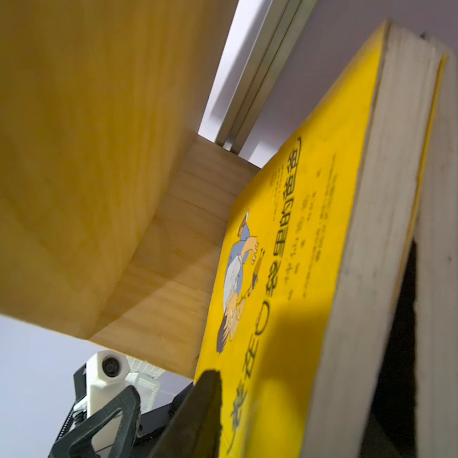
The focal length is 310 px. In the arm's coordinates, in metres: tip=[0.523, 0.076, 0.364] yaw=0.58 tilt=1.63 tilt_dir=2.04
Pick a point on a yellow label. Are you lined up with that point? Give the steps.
Yellow label: at (283, 289)
Going straight down, the gripper lands at: (266, 383)
Gap right in the image ≈ 0.023 m
Gap up in the image ≈ 0.011 m
Image right, in the arm's axes = (cos(yaw), sin(yaw)) = (cos(0.58), sin(0.58)) = (0.836, 0.548)
Image up, in the arm's axes = (-sin(yaw), cos(yaw)) = (-0.548, 0.836)
Move = gap right × image right + gap up × image up = 0.023 × (0.836, 0.548) + 0.011 × (-0.548, 0.836) = (0.013, 0.022) m
Goal = tip + move = (0.523, 0.076) + (0.013, 0.022) = (0.536, 0.098) m
Length of the move = √(0.013² + 0.022²) = 0.026 m
Lined up (within 0.02 m)? 0.026 ≥ 0.02, so no
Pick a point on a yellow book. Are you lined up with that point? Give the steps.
Yellow book: at (317, 242)
Going straight down, the gripper lands at: (266, 383)
Gap right in the image ≈ 0.043 m
Gap up in the image ≈ 0.005 m
Image right, in the arm's axes = (cos(yaw), sin(yaw)) = (cos(0.58), sin(0.58)) = (0.836, 0.548)
Image up, in the arm's axes = (-sin(yaw), cos(yaw)) = (-0.548, 0.836)
Move = gap right × image right + gap up × image up = 0.043 × (0.836, 0.548) + 0.005 × (-0.548, 0.836) = (0.033, 0.028) m
Goal = tip + move = (0.523, 0.076) + (0.033, 0.028) = (0.556, 0.104) m
Length of the move = √(0.033² + 0.028²) = 0.043 m
Lined up (within 0.02 m)? 0.043 ≥ 0.02, so no
